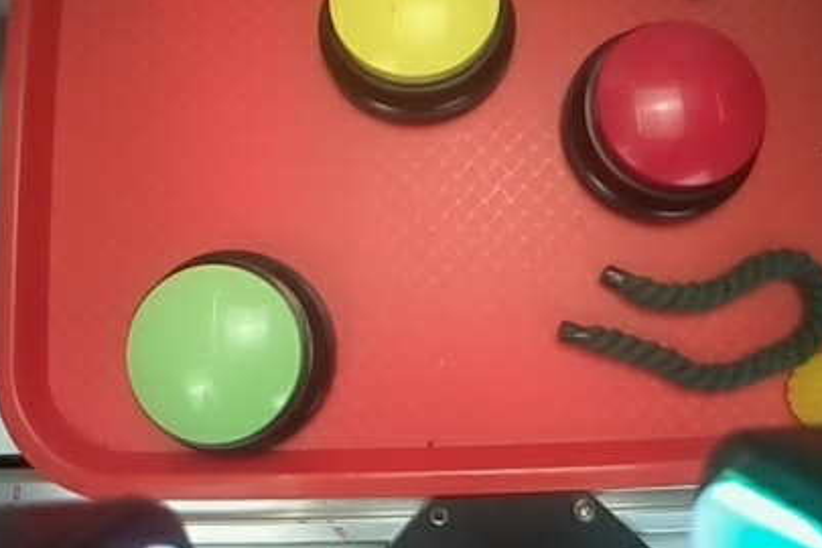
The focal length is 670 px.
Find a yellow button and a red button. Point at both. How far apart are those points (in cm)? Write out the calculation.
Yellow button: pixel (419, 11), depth: about 26.8 cm
Red button: pixel (672, 110), depth: about 25.9 cm
Difference across the image: about 10.8 cm
Depth difference = 26.8 - 25.9 = 0.9 cm
Total distance = sqrt(difference across the image^2 + depth difference^2) = sqrt(10.8^2 + 0.9^2) = 10.8 cm
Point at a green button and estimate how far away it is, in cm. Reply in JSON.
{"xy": [220, 352], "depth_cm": 23.9}
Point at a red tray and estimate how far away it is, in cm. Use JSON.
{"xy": [451, 236], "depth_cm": 29.0}
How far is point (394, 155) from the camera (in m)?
0.292
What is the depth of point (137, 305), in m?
0.281
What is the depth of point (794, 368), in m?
0.282
